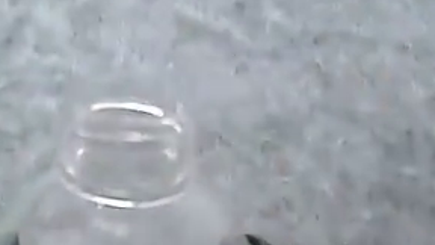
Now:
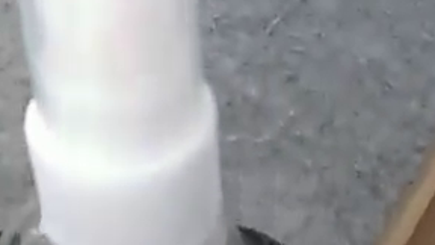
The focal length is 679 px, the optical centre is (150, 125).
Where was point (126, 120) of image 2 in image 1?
moved
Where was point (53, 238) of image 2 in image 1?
moved
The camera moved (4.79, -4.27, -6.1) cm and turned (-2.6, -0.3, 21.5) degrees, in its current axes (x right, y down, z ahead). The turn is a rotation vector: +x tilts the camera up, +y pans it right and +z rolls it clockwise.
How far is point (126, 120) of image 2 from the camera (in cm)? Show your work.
Same point in image 1: it moved, so can't triangulate
Depth by eye ≈ 8.8 cm
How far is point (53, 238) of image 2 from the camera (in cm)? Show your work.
Same point in image 1: it moved, so can't triangulate
Depth by eye ≈ 10.3 cm
